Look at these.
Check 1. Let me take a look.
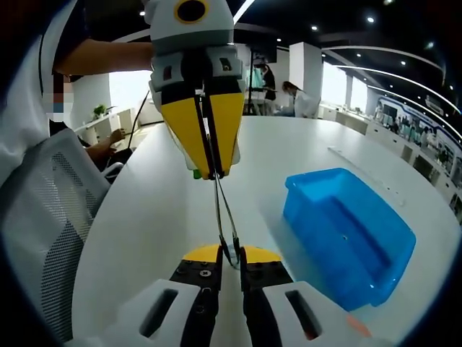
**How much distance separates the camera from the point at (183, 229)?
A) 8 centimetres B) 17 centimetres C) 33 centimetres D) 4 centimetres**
B) 17 centimetres

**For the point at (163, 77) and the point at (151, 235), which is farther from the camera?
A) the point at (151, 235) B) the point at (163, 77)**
A) the point at (151, 235)

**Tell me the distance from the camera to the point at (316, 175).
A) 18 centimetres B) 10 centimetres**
A) 18 centimetres

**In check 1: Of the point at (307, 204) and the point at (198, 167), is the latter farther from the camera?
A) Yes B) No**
B) No

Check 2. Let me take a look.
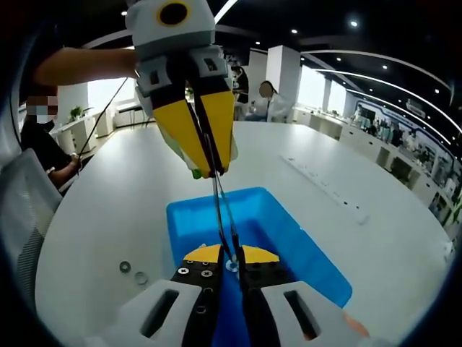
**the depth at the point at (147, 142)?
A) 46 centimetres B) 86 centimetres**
A) 46 centimetres

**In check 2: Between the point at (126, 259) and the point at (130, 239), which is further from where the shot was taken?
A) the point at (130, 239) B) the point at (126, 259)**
A) the point at (130, 239)

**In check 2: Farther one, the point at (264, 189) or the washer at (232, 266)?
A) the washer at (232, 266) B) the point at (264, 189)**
B) the point at (264, 189)

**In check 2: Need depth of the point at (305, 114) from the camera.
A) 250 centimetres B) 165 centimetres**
A) 250 centimetres

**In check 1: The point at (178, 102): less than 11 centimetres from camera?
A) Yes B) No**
A) Yes

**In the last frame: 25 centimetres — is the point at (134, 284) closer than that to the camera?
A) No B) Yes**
B) Yes

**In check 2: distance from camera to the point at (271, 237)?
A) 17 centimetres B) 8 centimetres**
A) 17 centimetres

